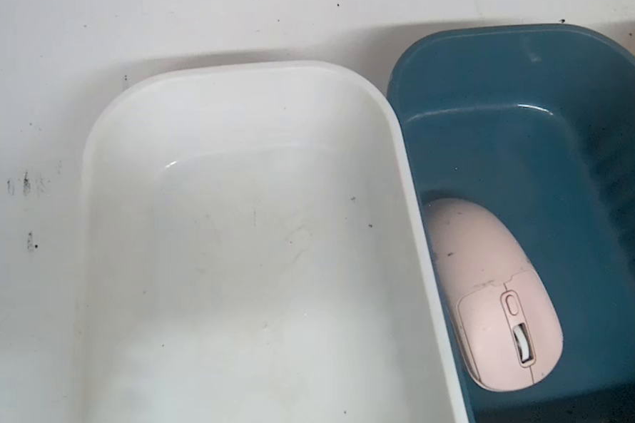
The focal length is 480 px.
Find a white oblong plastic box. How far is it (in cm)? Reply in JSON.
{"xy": [273, 388], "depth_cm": 26.3}
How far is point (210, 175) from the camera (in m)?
0.31
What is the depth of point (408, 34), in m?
0.37
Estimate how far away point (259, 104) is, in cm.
28.6
